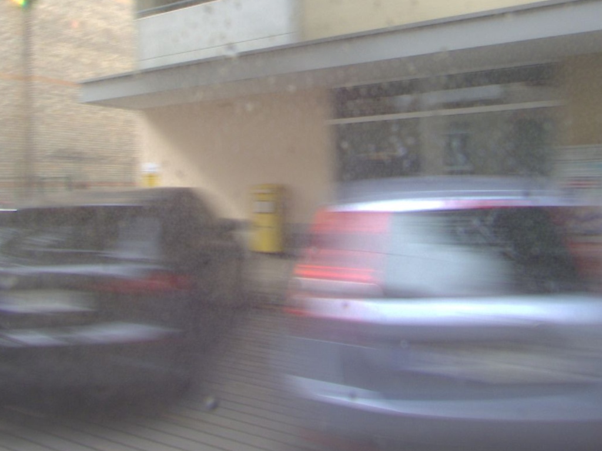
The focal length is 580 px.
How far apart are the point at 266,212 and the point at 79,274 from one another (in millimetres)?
7069

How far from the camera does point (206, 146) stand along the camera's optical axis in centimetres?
1161

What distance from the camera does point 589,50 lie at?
7.75 m

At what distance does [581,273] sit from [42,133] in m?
20.2

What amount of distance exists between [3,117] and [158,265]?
18.2 m

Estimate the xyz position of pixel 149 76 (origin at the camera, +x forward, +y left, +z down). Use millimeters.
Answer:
(10277, 2730, -2599)

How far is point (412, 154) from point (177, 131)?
16.9 feet

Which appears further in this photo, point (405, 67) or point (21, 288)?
point (405, 67)

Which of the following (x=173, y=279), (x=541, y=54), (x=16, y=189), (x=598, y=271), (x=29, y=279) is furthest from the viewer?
(x=16, y=189)

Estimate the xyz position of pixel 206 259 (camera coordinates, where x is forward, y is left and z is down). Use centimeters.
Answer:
(431, 70, 24)

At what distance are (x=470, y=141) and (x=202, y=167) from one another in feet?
17.7

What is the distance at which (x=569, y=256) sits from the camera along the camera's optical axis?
9.01 feet

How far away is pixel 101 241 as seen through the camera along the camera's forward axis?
12.4 ft

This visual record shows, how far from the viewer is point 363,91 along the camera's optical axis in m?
10.5

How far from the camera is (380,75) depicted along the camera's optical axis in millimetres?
9124

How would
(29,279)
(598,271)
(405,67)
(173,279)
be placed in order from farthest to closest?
(405,67) → (173,279) → (29,279) → (598,271)

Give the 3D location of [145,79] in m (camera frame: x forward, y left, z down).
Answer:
(10.35, 2.83, -2.55)

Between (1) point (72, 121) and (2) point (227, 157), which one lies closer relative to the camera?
(2) point (227, 157)

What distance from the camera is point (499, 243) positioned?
364 centimetres

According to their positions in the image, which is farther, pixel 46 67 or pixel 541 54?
pixel 46 67

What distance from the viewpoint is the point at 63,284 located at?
130 inches

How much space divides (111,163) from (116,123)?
5.04ft

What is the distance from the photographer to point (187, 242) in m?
4.24
